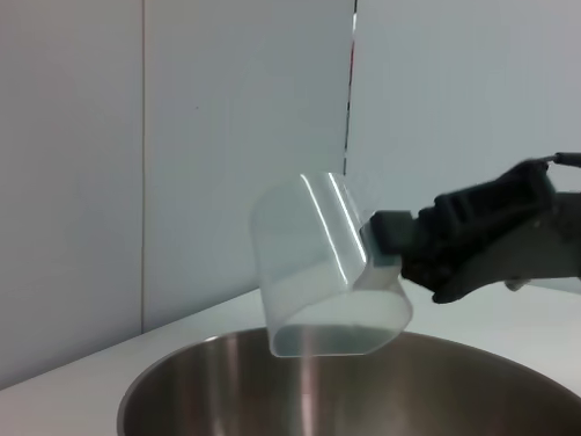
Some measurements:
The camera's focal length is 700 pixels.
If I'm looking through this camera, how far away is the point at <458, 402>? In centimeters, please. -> 40.7 centimeters
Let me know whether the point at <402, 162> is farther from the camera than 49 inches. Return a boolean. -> False
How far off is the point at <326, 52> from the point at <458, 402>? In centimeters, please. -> 57.8 centimeters
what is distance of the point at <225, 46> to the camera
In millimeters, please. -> 715 millimeters
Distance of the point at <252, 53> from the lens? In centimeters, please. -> 75.7 centimeters
